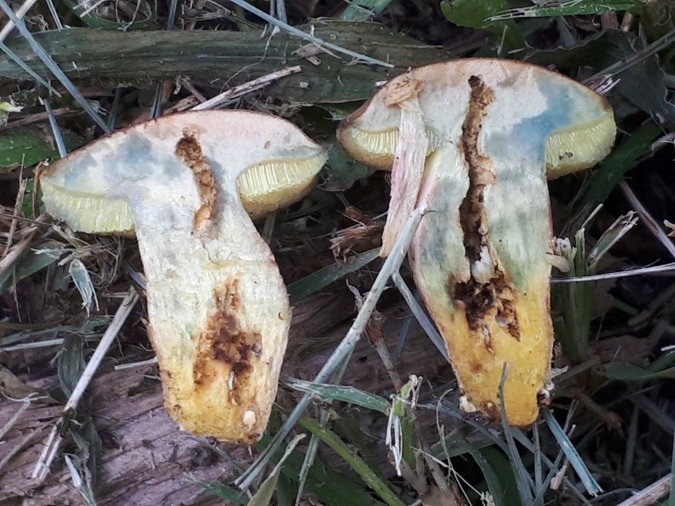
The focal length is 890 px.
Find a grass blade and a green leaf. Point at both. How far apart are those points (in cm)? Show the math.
Grass blade: at (571, 455), depth ≈ 17.6 cm
Green leaf: at (343, 395), depth ≈ 16.9 cm
Gap in the image plane ≈ 4.7 cm
Depth gap = 17.6 − 16.9 = 0.7 cm
Total distance = √(gap in the image plane² + depth gap²) = √(4.7² + 0.7²) = 4.8 cm
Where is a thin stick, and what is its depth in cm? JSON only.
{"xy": [344, 343], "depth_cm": 16.8}
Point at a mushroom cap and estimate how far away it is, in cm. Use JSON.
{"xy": [155, 156], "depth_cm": 17.9}
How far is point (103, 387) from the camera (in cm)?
19.5
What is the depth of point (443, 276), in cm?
17.8
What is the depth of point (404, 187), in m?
0.178
